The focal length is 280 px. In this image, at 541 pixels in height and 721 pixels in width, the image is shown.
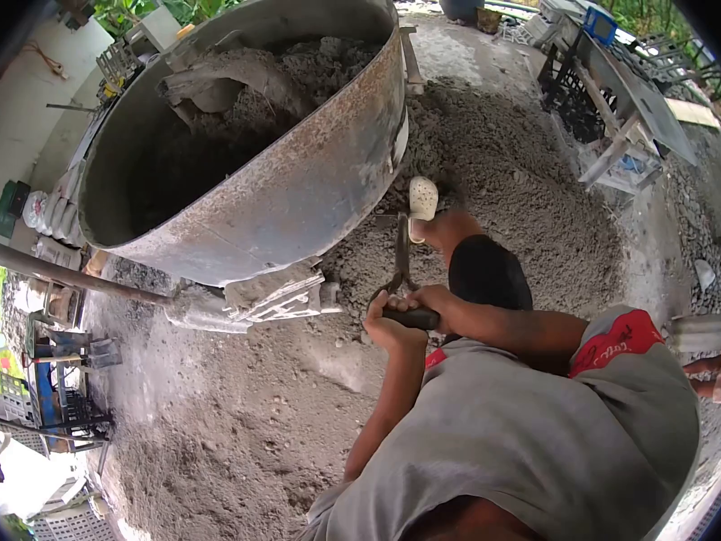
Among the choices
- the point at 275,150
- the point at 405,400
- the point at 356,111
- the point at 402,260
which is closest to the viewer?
the point at 405,400

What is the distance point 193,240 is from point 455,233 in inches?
23.41

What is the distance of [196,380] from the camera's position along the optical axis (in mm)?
1390

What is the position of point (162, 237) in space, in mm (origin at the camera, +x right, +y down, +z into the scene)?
(-422, -77, 480)

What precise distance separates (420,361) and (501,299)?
222 mm

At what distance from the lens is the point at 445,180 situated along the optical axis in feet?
3.676

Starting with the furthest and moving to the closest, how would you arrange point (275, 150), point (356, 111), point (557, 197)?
point (557, 197) > point (356, 111) > point (275, 150)

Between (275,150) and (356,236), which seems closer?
(275,150)

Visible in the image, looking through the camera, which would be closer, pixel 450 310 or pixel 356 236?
pixel 450 310

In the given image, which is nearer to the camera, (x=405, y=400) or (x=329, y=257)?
(x=405, y=400)

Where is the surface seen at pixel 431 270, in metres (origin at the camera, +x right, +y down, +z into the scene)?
(0.305, -0.002, 1.160)

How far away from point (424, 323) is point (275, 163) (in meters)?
0.383

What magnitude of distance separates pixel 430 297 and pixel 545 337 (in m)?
0.197

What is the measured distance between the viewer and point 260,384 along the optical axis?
133.4cm

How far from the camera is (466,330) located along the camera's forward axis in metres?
0.393

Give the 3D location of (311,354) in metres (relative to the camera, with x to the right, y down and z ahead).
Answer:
(-0.247, 0.420, 1.333)

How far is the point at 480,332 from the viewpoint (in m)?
0.379

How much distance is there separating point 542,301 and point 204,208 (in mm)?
1271

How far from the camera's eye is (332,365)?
1.295 meters

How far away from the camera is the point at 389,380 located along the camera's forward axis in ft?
1.265

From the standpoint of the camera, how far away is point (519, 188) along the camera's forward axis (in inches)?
35.92

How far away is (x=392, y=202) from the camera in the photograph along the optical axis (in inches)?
43.48

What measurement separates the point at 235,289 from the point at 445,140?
107.5 cm
